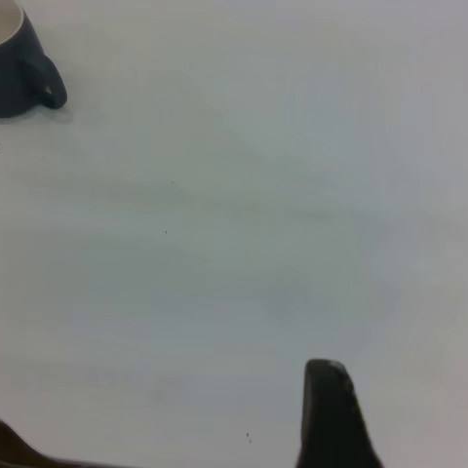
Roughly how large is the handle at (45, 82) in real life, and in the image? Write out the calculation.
Physical size ≈ 5.7 cm
Opposite edges: (32, 56), (58, 108)
Size in pixels = √((58 - 32)² + (108 - 56)²) = 58 px
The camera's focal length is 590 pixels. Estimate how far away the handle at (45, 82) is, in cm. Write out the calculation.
Depth = focal length · physical size / size in pixels = 590 · 5.7 / 58 = 58.0 cm
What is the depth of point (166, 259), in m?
0.514
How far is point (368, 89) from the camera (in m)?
0.612
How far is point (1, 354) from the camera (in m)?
0.471
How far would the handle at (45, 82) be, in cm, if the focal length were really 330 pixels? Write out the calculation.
Depth = focal length · physical size / size in pixels = 330 · 5.7 / 58 = 32.4 cm
